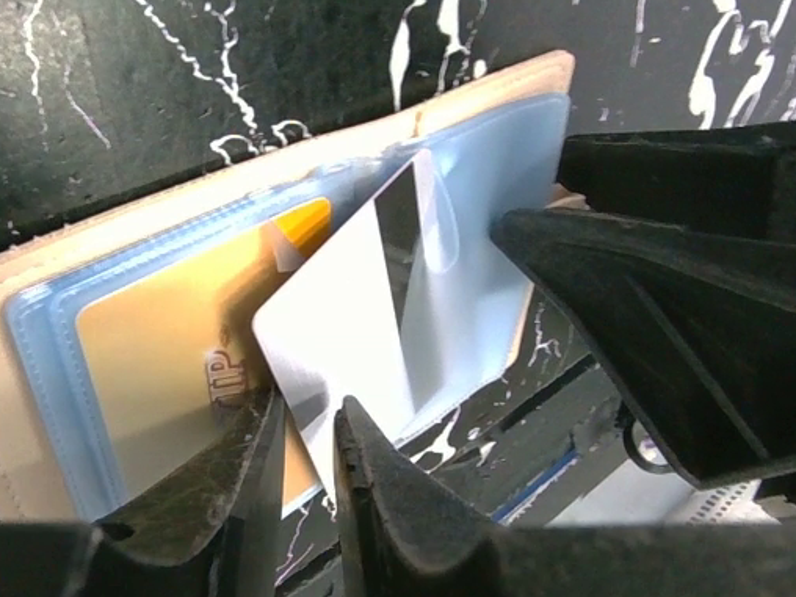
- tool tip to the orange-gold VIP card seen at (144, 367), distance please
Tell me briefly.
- 3.9 cm in a straight line.
